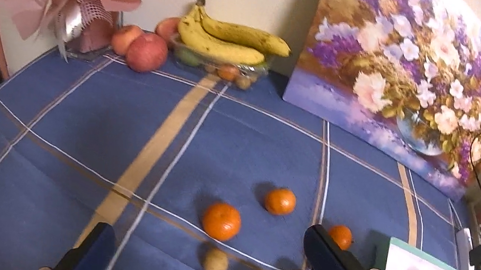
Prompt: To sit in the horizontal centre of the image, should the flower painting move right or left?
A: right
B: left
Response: B

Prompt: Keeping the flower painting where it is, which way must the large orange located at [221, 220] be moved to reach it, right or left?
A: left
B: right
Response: B

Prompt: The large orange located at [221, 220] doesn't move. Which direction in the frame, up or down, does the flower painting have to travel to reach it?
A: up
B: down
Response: B

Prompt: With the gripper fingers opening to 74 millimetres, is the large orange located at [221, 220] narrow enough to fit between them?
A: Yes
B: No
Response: A

